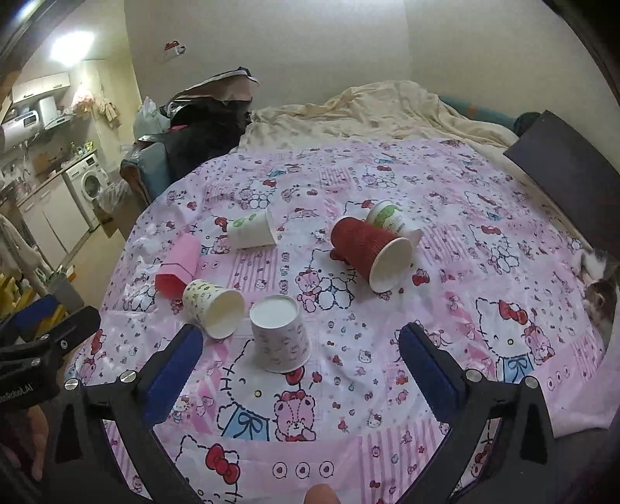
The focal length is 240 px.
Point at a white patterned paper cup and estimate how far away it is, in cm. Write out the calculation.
Pixel: (281, 337)
Edge pixels: (254, 341), (305, 327)
Size in pixels = sqrt((305 - 254)**2 + (341 - 327)**2) = 53 px
Real size ~ 5.6 cm
Depth = focal length * real size / size in pixels = 240 * 5.6 / 53 = 25.4 cm
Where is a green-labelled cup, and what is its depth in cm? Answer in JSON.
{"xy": [391, 219], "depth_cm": 35.9}
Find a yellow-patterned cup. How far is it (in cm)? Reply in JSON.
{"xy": [213, 306], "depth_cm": 28.0}
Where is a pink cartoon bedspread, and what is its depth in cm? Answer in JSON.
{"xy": [465, 310], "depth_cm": 26.5}
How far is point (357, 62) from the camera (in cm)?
122.7
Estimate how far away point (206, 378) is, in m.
0.25
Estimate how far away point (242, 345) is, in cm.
29.7
